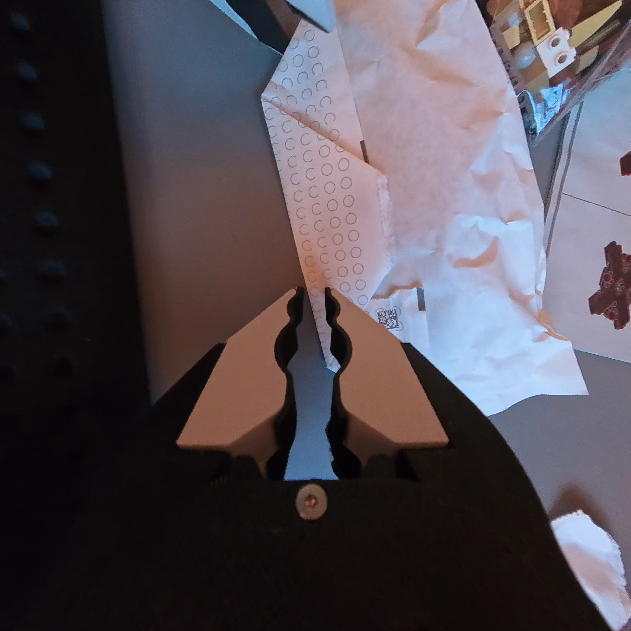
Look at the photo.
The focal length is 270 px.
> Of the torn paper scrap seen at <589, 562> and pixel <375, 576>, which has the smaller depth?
pixel <375, 576>
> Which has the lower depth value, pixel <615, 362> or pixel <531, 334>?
pixel <531, 334>
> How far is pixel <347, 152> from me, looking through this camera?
13.8 cm
